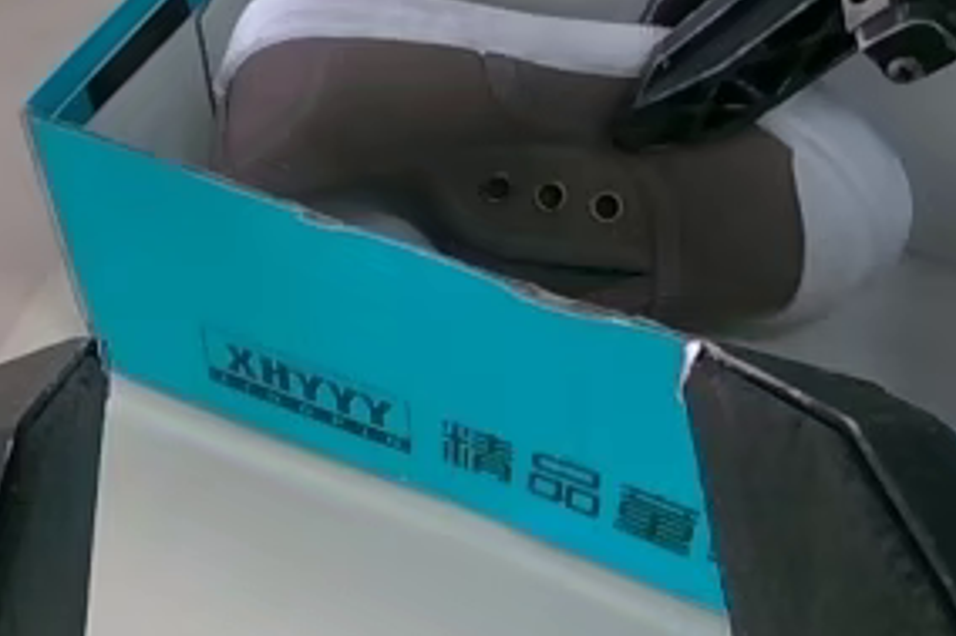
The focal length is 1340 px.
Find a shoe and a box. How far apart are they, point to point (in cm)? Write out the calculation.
Shoe: at (412, 116), depth ≈ 26.6 cm
Box: at (459, 385), depth ≈ 24.8 cm
Offset across the image ≈ 5.3 cm
Depth offset = 26.6 − 24.8 = 1.8 cm
Total distance = √(offset across the image² + depth offset²) = √(5.3² + 1.8²) = 5.6 cm
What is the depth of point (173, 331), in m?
0.28
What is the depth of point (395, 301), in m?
0.24
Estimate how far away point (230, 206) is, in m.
0.24
